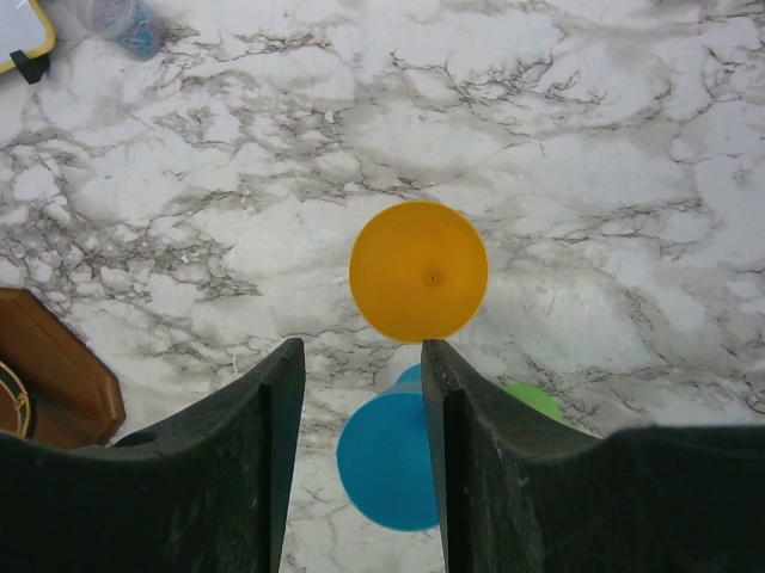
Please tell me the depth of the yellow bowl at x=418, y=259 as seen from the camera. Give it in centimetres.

27.7

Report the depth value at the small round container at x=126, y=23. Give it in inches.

17.4

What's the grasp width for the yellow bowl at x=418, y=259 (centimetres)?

8.0

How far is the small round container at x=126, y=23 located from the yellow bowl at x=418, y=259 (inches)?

15.4

